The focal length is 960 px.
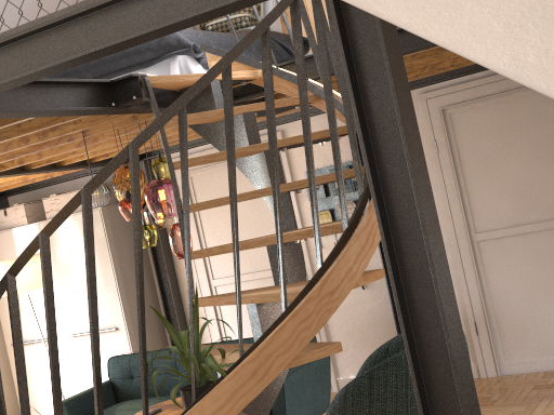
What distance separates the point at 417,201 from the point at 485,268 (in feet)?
16.5

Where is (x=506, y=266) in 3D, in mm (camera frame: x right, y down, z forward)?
(1770, 457, 7552)

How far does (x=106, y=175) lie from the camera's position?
3693 millimetres

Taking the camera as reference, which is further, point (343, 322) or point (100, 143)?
point (343, 322)

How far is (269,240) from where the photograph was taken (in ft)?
14.5

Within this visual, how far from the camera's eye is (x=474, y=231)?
7625 millimetres

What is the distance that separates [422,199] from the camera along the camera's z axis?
278cm

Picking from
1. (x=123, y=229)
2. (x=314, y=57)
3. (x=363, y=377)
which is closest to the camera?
(x=363, y=377)

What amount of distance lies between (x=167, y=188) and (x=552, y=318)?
3327mm

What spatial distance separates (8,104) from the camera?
4196mm

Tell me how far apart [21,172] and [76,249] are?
154 cm

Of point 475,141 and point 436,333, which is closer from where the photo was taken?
point 436,333

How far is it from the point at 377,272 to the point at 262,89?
195cm

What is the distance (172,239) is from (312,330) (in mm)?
2422

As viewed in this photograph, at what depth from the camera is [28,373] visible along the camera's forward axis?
360 inches

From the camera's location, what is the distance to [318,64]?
16.9 feet

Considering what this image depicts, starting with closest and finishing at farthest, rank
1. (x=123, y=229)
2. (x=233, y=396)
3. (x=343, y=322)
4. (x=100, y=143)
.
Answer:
(x=233, y=396) < (x=100, y=143) < (x=343, y=322) < (x=123, y=229)

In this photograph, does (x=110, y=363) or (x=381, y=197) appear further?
(x=110, y=363)

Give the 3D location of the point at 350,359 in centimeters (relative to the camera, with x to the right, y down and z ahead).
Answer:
(62, 130, 824)

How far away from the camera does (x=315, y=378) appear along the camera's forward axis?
6.64m

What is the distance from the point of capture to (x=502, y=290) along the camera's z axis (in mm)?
7587

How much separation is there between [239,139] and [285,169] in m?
3.21

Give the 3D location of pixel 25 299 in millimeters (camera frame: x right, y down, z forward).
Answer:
(-2418, 890, 9071)
